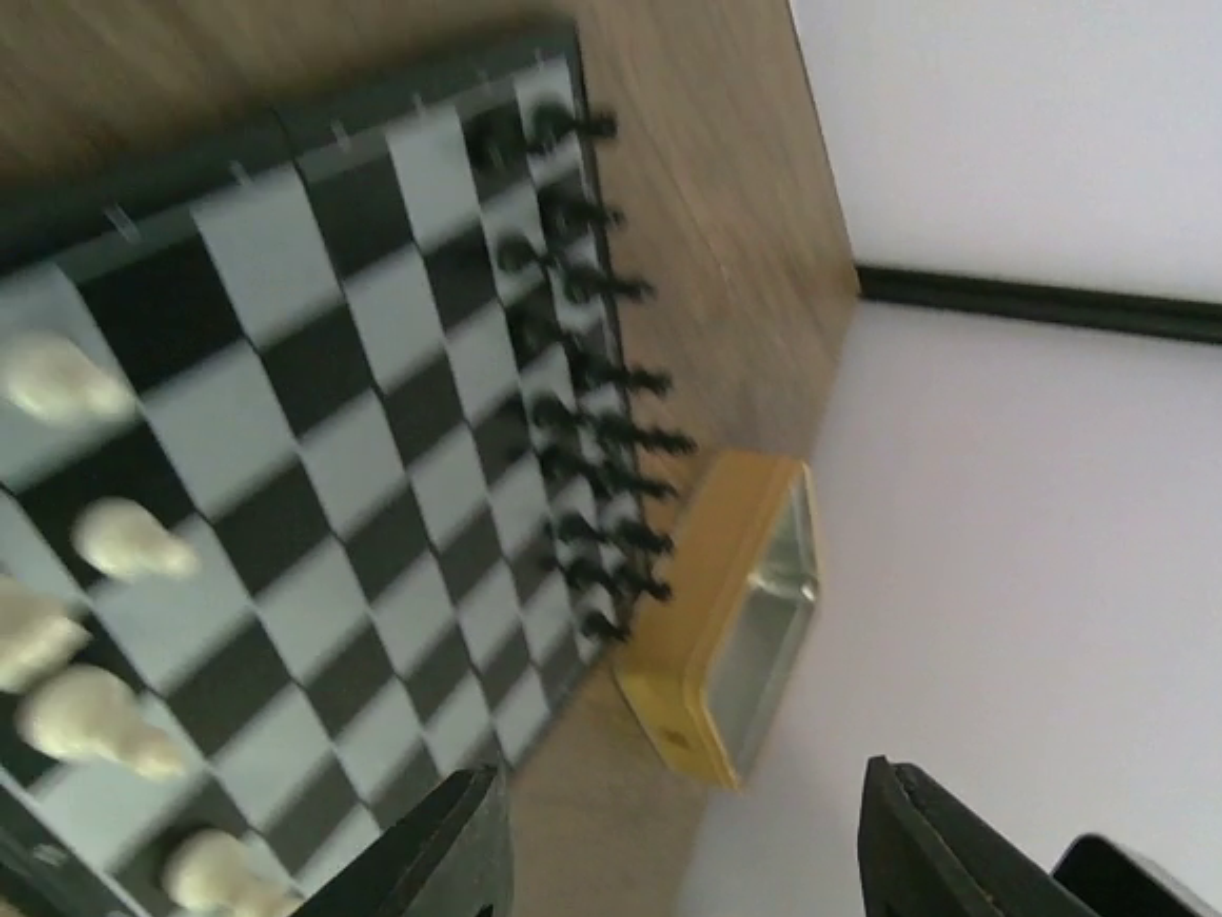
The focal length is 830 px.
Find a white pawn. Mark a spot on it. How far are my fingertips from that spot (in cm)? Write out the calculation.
Where the fingertips would meet: pixel (687, 814), depth: about 9.5 cm
White pawn: pixel (76, 717), depth: about 17.4 cm
Ahead = object depth - fingertip depth = 17.4 - 9.5 = 7.9 cm
Right of the fingertips: about -13.0 cm
Down from the fingertips: about 0.9 cm
Straight-line distance = sqrt(ahead^2 + right^2 + down^2) = sqrt(7.9^2 + (-13.0)^2 + 0.9^2) = 15.2 cm
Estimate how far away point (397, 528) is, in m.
0.27
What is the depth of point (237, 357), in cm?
20.3
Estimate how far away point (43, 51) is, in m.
0.17
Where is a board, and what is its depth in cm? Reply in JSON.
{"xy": [310, 310], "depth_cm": 22.0}
